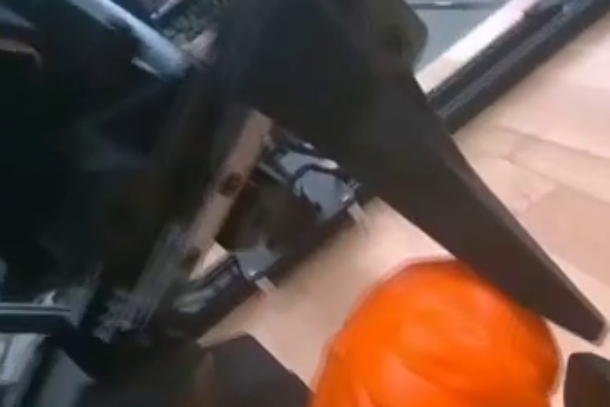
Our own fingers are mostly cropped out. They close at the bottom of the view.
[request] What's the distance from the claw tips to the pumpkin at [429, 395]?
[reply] 0.7 cm
